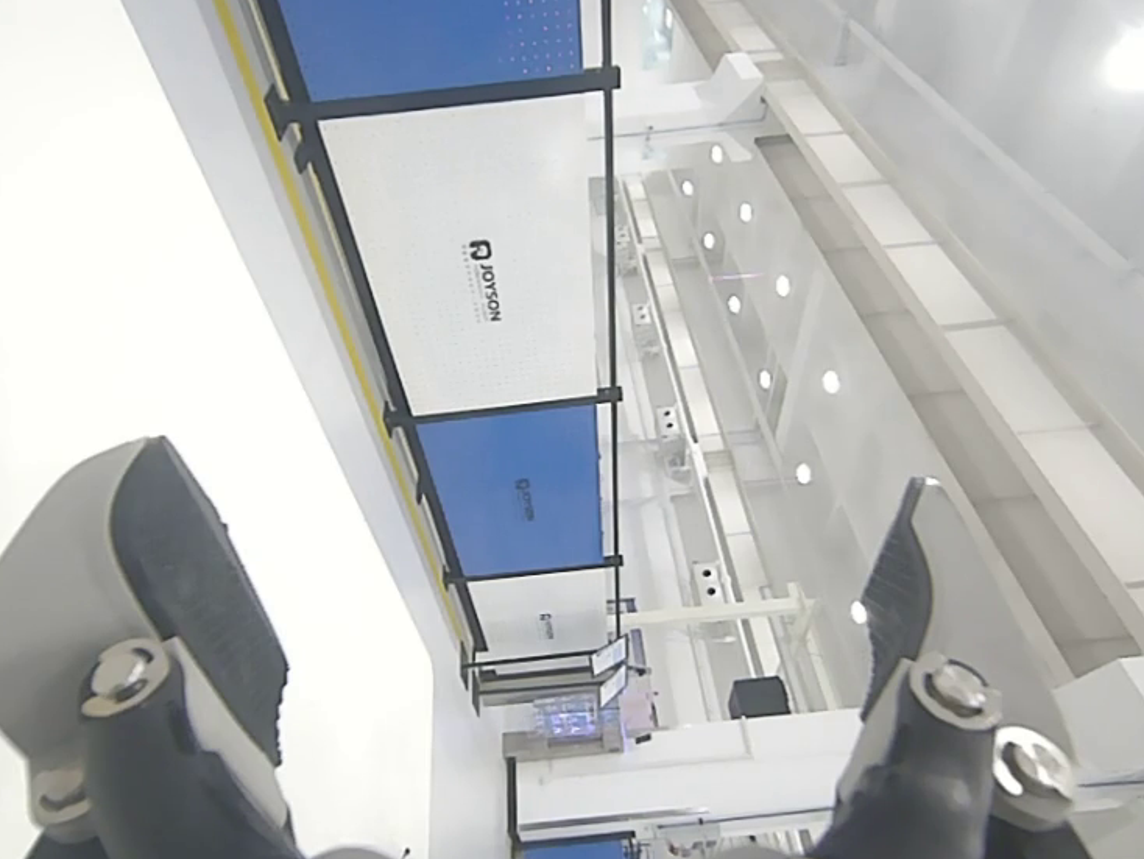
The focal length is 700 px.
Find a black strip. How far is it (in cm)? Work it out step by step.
Pixel: (585, 81)
Edge pixels: (288, 116), (621, 77)
Size in pixels = √((621 - 288)² + (116 - 77)²) = 335 px
Actual size ≈ 103.8 cm
Depth = focal length · actual size / size in pixels = 700 · 103.8 / 335 = 216.9 cm
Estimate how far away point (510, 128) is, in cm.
224.0
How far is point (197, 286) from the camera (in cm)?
43.8
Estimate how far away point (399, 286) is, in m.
2.608
